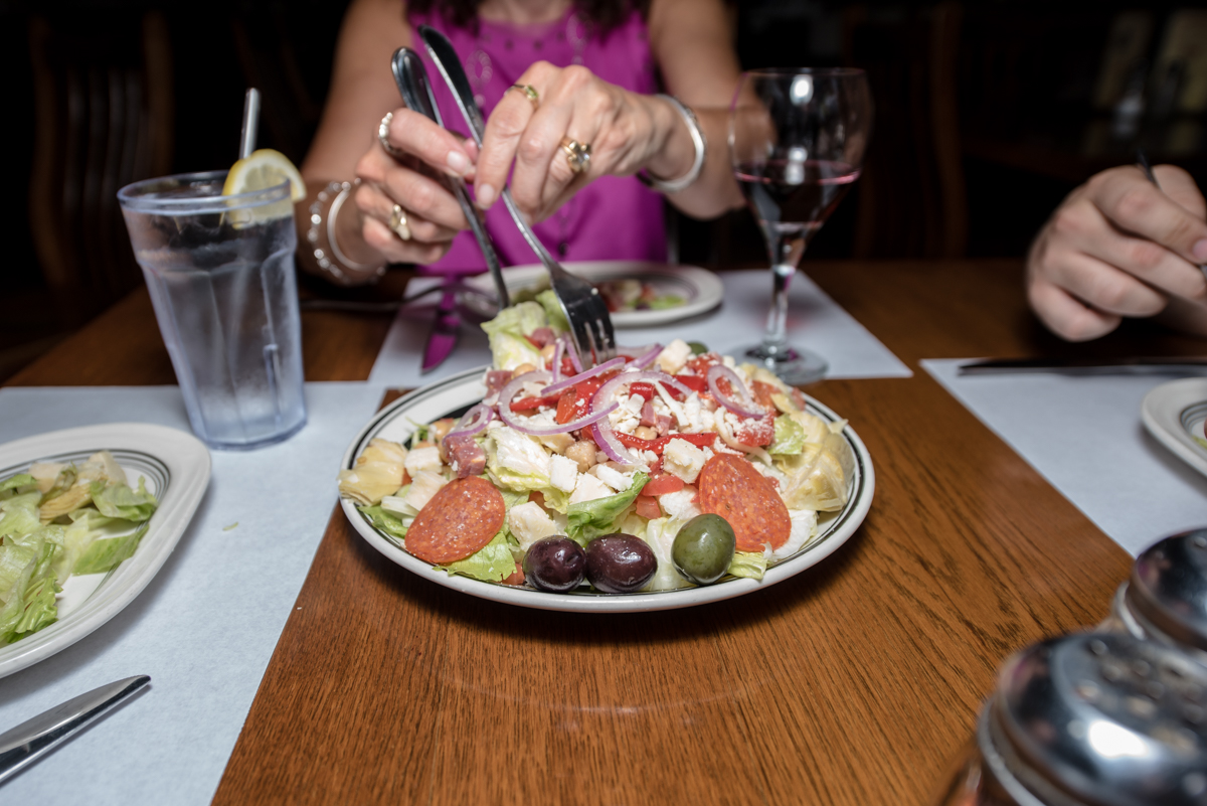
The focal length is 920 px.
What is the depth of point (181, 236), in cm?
46.7
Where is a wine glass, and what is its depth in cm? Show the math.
Position in the image: (795, 176)
Opposite edges: (780, 376), (804, 67)
Size in pixels = sqrt((804 - 780)^2 + (376 - 67)^2) = 310 px
Actual size ≈ 18.7 cm
Depth = focal length * actual size / size in pixels = 920 * 18.7 / 310 = 55.5 cm
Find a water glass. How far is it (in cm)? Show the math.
Position in the image: (223, 302)
Opposite edges: (187, 174), (265, 444)
Size in pixels = sqrt((265 - 187)^2 + (444 - 174)^2) = 281 px
Actual size ≈ 15.0 cm
Depth = focal length * actual size / size in pixels = 920 * 15.0 / 281 = 49.1 cm
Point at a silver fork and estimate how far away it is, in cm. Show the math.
Position in the image: (561, 281)
Opposite edges: (423, 25), (608, 358)
Size in pixels = sqrt((608 - 423)^2 + (358 - 25)^2) = 381 px
Actual size ≈ 21.0 cm
Depth = focal length * actual size / size in pixels = 920 * 21.0 / 381 = 50.7 cm
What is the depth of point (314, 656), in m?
0.359
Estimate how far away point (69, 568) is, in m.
0.385
